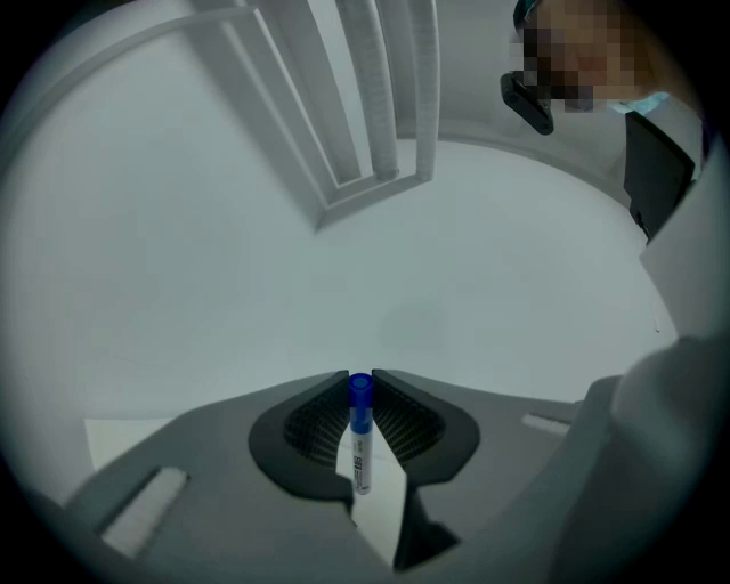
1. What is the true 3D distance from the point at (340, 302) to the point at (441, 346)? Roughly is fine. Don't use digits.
forty-one centimetres
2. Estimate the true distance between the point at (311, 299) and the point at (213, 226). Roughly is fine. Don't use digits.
forty-five centimetres
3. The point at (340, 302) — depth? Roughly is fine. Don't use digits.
sixty-eight centimetres
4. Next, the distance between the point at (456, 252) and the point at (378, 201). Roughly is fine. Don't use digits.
forty-eight centimetres
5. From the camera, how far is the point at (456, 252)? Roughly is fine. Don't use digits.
sixty-five centimetres
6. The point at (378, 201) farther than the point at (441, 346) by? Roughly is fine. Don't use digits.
thirty centimetres
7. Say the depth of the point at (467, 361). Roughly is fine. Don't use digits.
fifty centimetres
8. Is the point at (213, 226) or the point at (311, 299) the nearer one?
the point at (213, 226)
